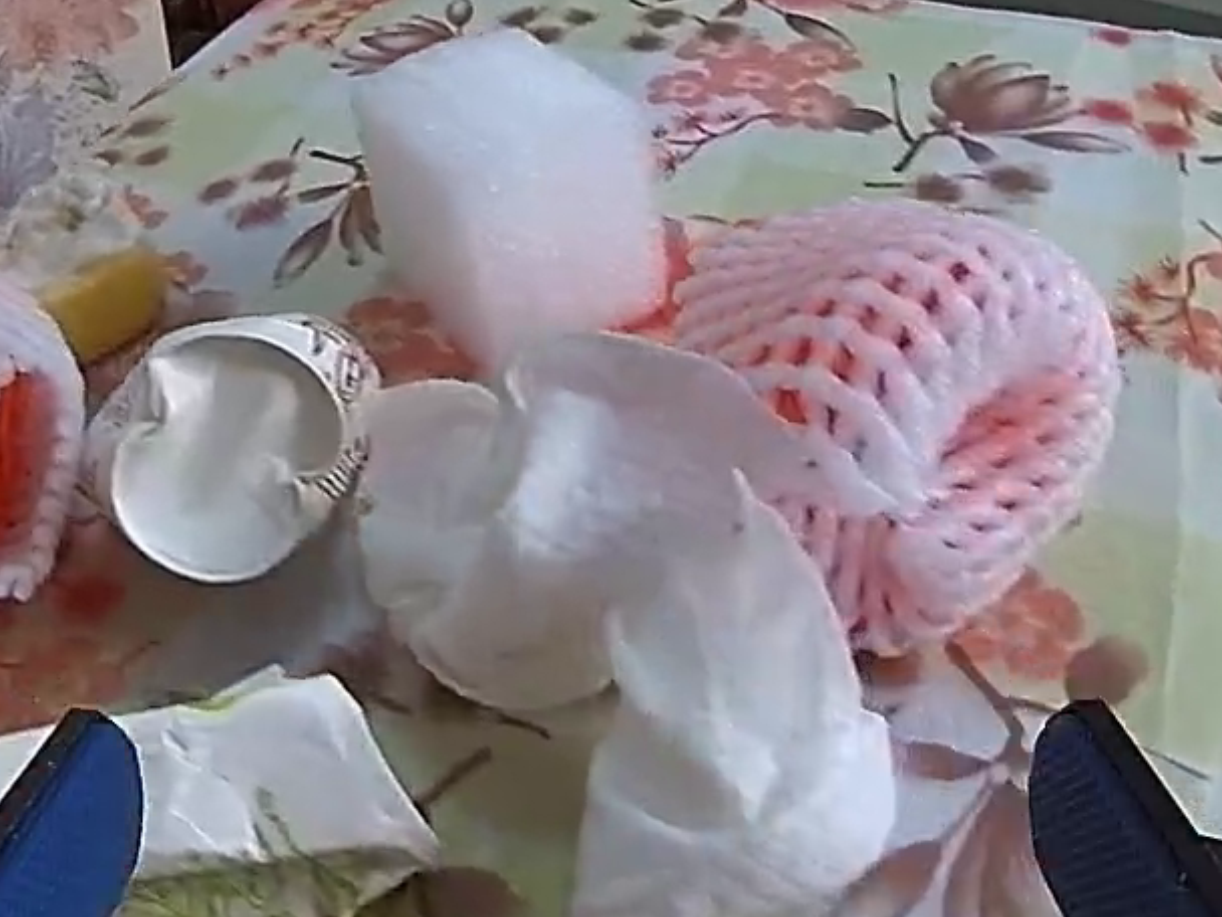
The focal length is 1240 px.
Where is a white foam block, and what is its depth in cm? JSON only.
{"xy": [505, 163], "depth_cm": 27.7}
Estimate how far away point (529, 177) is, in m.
0.279
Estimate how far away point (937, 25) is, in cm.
42.2
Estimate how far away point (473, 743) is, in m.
0.231
